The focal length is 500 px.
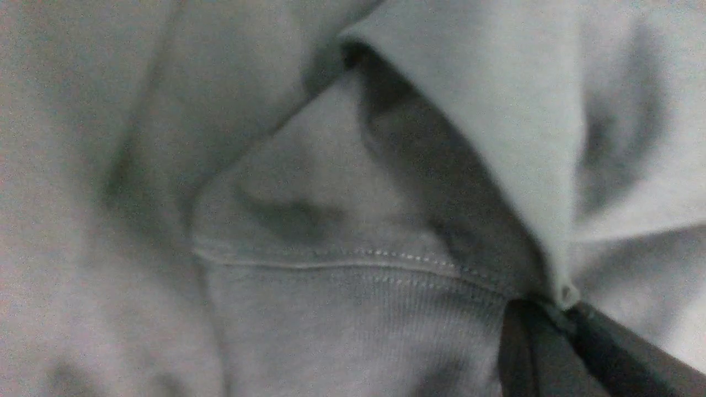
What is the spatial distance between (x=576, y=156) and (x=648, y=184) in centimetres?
2.1

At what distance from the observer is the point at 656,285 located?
14.1 centimetres

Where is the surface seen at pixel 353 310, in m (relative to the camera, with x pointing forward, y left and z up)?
(0.140, 0.003, -0.029)

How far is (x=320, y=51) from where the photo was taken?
0.144 m

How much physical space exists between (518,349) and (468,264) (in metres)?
0.045

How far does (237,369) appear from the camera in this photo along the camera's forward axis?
0.143 meters

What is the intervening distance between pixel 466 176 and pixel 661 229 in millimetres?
58

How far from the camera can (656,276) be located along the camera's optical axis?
0.142 m

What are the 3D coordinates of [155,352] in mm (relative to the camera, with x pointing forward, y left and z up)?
(142, 59, -41)

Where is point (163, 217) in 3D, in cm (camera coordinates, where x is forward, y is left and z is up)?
(14.2, 5.6, -0.3)

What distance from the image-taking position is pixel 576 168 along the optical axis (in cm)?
13.9

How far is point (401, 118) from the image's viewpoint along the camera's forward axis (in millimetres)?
136

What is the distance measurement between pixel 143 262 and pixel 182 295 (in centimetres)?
1.4

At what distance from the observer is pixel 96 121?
0.452 ft

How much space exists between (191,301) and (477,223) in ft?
0.274

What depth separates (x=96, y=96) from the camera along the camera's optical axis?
0.451 ft

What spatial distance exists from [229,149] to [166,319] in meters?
0.051

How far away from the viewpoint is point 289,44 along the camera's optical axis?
143 millimetres
